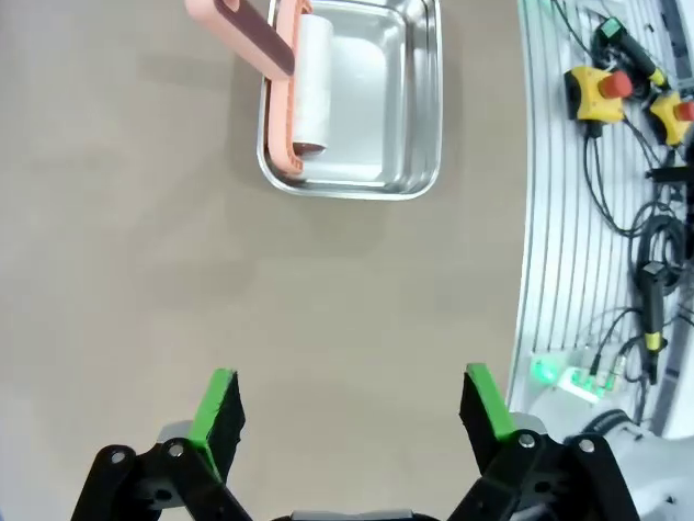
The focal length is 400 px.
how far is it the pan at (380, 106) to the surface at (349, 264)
13.5 cm

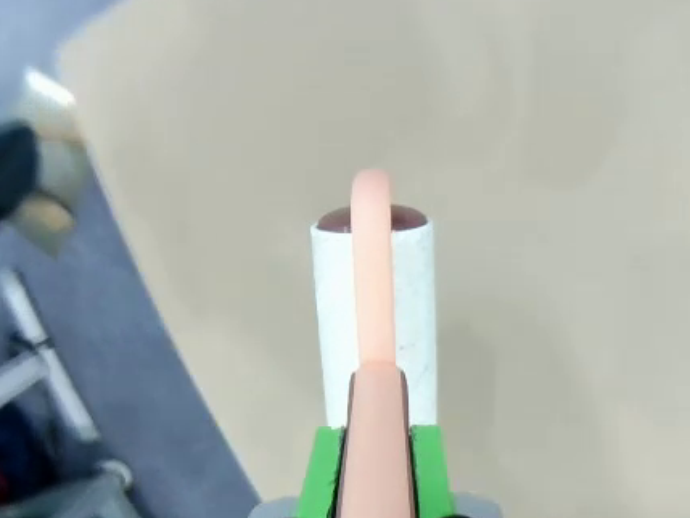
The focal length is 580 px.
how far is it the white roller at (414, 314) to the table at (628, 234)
23.2 cm

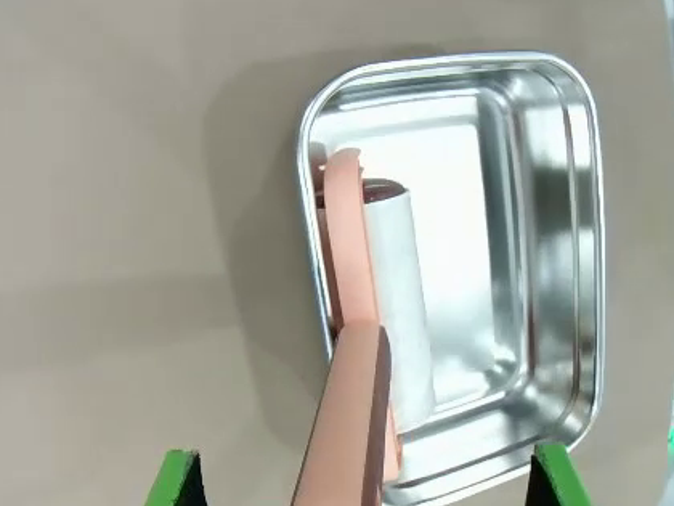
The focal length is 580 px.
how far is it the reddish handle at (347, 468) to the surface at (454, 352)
17.2 cm

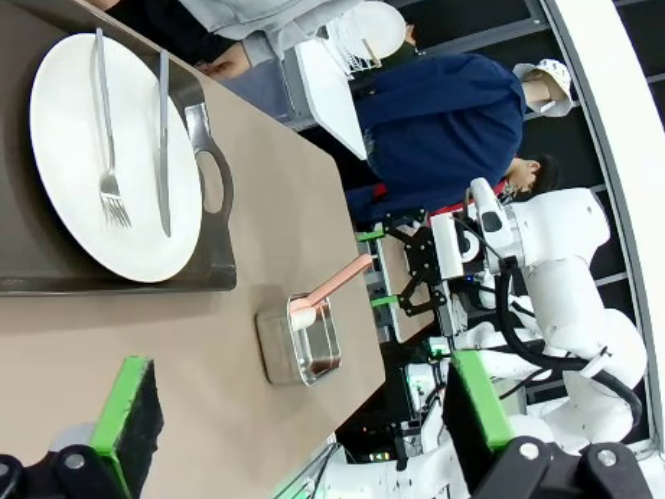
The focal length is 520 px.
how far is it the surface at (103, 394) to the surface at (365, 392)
76.8 cm

